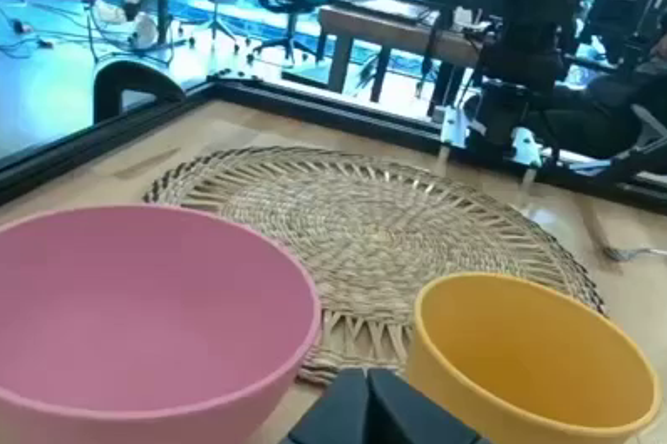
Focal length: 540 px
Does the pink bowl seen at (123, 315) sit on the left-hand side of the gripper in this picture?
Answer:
Yes
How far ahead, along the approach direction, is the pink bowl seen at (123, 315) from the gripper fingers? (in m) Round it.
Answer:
~0.17 meters
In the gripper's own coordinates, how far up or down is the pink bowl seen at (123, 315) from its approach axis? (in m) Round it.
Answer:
0.05 meters down
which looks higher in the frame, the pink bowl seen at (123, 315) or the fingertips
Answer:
The pink bowl seen at (123, 315)
